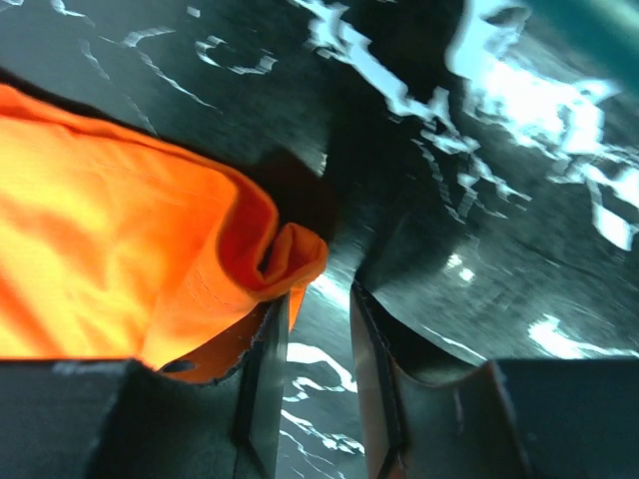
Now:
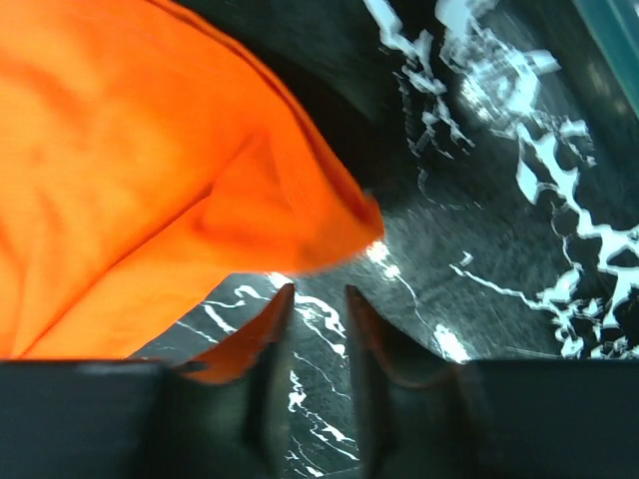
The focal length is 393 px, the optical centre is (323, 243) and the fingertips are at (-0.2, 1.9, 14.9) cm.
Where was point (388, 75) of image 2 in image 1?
[407, 144]
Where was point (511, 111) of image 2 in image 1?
[570, 151]
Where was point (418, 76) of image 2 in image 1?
[442, 137]
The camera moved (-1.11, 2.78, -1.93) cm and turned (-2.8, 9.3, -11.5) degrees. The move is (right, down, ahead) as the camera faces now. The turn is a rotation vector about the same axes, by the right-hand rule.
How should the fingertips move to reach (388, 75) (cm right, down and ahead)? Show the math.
Match in image 1: (407, 144)
Lens distortion: small
Without the rotation = (407, 144) rotated by (2.8, -9.3, 11.5) degrees = (363, 138)
Disparity in y = 138 − 75 = 63 px
Pixels from centre = 138 − 243 = -105 px
Depth = (focal length × move down − pixels from centre × move ahead) / disparity = (393 × 2.78 − (-105) × (-1.93)) / 63 = (1092.54 − 202.65) / 63 = 889.89 / 63 = 14.1 cm
Right of the camera = (x − centre x) × depth / focal length = (388 − 323) × 14.1 / 393 = 2.3 cm
Down from the camera = (y − centre y) × depth / focal length = (75 − 243) × 14.1 / 393 = -6.0 cm
From the fingertips = (right, down, depth) − fingertips = (2.3, -6.0, 14.1) − (-0.2, 1.9, 14.9) = (2.5, -7.9, -0.8) cm
Would the fingertips close on that exact spot? no
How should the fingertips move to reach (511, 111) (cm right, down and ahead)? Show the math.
Match in image 1: (570, 151)
Lens distortion: small
Without the rotation = (570, 151) rotated by (2.8, -9.3, 11.5) degrees = (504, 181)
Disparity in y = 181 − 111 = 70 px
Pixels from centre = 181 − 243 = -62 px
Depth = (focal length × move down − pixels from centre × move ahead) / disparity = (393 × 2.78 − (-62) × (-1.93)) / 70 = (1092.54 − 119.66) / 70 = 972.88 / 70 = 13.9 cm
Right of the camera = (x − centre x) × depth / focal length = (511 − 323) × 13.9 / 393 = 6.6 cm
Down from the camera = (y − centre y) × depth / focal length = (111 − 243) × 13.9 / 393 = -4.7 cm
From the fingertips = (right, down, depth) − fingertips = (6.6, -4.7, 13.9) − (-0.2, 1.9, 14.9) = (6.8, -6.6, -1.0) cm
Would the fingertips close on that exact spot? no
